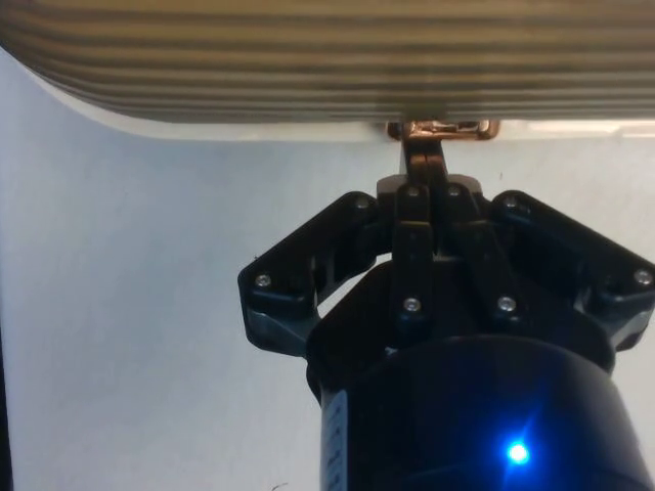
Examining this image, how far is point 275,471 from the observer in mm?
532

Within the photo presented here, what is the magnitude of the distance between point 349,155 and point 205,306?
15.9 cm

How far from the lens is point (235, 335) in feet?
1.574

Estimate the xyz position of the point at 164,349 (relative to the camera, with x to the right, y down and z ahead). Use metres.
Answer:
(-0.129, 0.072, 0.487)

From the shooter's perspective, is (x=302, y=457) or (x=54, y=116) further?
(x=302, y=457)

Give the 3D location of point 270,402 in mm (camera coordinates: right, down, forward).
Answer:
(-48, 118, 504)

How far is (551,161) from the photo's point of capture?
16.37 inches

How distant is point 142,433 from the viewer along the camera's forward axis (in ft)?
1.706

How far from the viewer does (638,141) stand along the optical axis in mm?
409

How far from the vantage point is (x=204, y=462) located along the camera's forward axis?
0.531m

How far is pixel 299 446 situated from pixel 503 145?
11.47 inches

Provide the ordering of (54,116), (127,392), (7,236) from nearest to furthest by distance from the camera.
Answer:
(54,116) < (7,236) < (127,392)

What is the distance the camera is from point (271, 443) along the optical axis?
52.0cm

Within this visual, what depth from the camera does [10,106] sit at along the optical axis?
1.366 ft

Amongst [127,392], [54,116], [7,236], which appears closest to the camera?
[54,116]

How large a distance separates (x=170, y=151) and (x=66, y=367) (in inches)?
7.95

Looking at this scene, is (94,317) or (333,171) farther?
(94,317)

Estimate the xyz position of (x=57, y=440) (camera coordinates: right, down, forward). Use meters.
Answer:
(-0.227, 0.154, 0.526)

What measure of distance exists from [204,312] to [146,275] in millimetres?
50

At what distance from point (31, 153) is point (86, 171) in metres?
0.038

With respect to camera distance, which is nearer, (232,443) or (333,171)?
(333,171)

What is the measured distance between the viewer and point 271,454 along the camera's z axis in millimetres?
525

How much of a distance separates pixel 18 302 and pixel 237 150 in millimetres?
210
